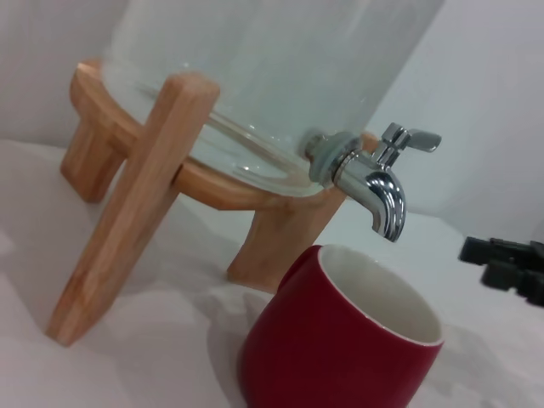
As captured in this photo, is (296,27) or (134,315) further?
(134,315)

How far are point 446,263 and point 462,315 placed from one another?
5.68 inches

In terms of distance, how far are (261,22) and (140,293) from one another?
0.167 m

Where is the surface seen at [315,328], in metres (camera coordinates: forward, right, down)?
(0.240, 0.023, 0.057)

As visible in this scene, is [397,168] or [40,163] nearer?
[40,163]

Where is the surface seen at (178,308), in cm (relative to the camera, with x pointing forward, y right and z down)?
(31.2, -5.3, 6.1)

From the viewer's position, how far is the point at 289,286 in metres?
0.269

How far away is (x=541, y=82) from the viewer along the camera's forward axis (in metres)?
0.803

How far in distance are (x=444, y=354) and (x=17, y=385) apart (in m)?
0.351

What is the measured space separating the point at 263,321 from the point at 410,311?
0.081 metres

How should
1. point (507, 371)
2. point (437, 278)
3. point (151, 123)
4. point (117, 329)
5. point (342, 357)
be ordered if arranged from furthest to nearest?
point (437, 278), point (507, 371), point (117, 329), point (342, 357), point (151, 123)

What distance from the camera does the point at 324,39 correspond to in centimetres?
24.0

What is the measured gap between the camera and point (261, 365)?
0.262 metres

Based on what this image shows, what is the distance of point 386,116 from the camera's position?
0.644 meters

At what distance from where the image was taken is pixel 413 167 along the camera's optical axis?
0.754 metres

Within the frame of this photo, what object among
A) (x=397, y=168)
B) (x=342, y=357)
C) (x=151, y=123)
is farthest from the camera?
(x=397, y=168)

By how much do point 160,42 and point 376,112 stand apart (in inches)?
16.37

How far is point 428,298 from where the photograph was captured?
0.546 m

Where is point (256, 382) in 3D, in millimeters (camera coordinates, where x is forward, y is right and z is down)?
(264, -5, 89)

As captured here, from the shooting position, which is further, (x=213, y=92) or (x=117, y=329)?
(x=117, y=329)

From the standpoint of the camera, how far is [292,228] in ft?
1.143

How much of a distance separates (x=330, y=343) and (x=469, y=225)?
32.87 inches

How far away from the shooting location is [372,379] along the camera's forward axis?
0.233 meters
